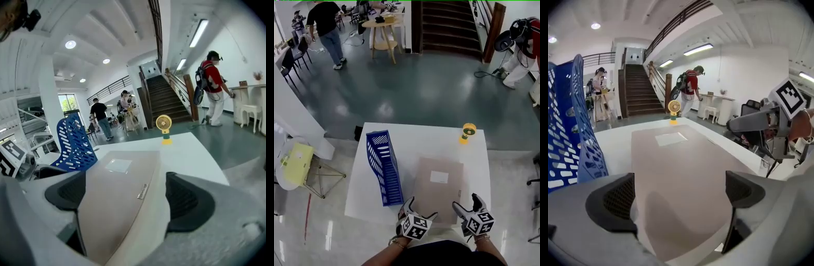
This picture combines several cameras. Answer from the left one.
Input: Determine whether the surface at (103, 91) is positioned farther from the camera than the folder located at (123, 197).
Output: yep
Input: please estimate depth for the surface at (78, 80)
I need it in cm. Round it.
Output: around 541cm
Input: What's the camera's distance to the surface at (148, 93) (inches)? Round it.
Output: around 151in
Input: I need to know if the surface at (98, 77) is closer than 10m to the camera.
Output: yep
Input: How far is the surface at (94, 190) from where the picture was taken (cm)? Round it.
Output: around 16cm
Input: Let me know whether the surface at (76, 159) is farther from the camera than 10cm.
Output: yep
